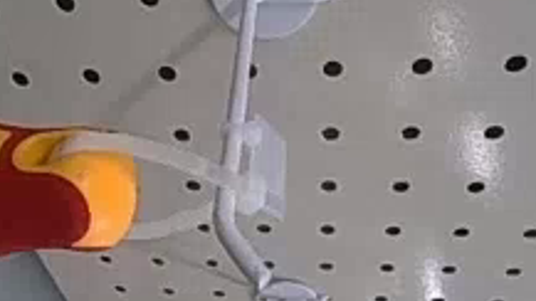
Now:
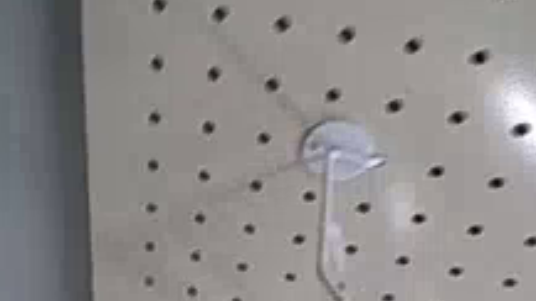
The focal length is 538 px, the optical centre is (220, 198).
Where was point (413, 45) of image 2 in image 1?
out of view
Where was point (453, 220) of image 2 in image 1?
[476, 57]
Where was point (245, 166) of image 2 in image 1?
[144, 46]
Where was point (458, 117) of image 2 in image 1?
out of view
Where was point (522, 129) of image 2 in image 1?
out of view
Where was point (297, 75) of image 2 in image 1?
out of view
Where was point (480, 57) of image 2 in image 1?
out of view
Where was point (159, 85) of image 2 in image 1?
out of view
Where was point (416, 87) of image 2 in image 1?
out of view
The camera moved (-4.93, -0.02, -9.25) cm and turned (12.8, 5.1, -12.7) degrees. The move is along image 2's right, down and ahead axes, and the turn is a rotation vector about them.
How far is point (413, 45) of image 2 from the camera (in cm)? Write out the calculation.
Same point in image 1: out of view, so can't triangulate
Depth by eye: about 23.5 cm
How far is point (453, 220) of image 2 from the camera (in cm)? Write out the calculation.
Same point in image 1: (476, 57)
Lens distortion: small
With the camera's turn undone = (476, 57) rotated by (-12.8, -5.1, 12.7) degrees = (425, 233)
Parallax in x = 425 - 453 = -28 px
Pixels from centre = 425 - 220 = 205 px
Depth = (focal length * move right - pixels from centre * move ahead) / parallax = (538 * (-4.93) - 205 * (-9.25)) / (-28) = (-2652.34 - (-1896.25)) / (-28) = -756.09 / (-28) = 27.0 cm
